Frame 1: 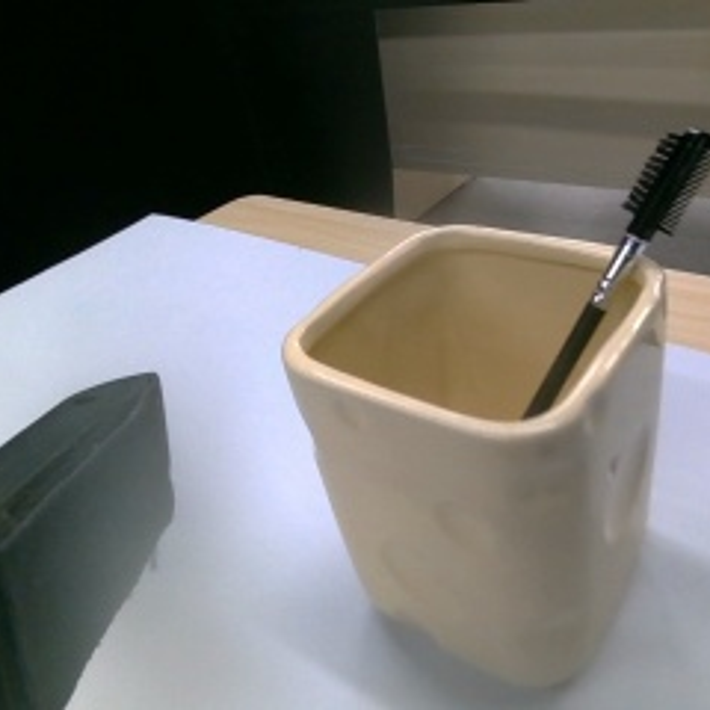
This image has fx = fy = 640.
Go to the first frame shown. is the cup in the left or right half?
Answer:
Right
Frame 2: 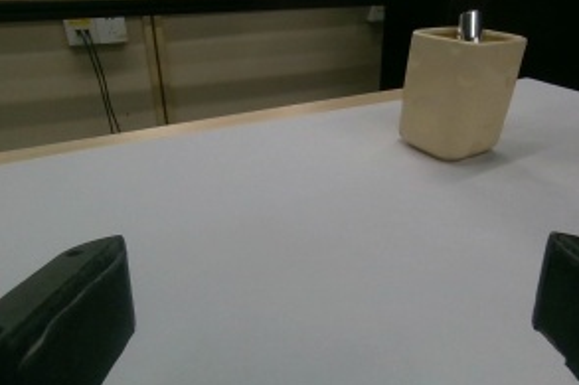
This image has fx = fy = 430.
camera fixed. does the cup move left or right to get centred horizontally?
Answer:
Left
